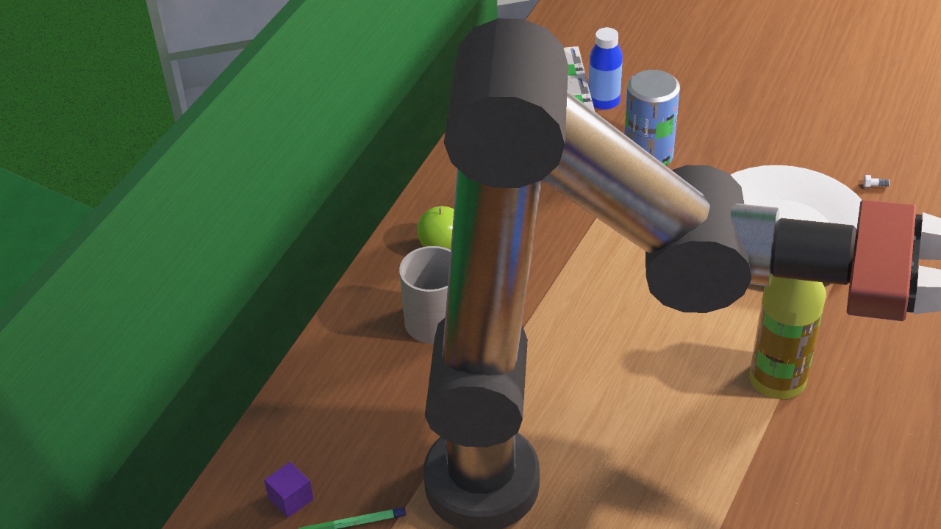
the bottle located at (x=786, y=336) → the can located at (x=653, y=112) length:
0.40 metres
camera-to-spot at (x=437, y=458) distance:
1.43 metres
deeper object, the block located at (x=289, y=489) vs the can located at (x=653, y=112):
the can
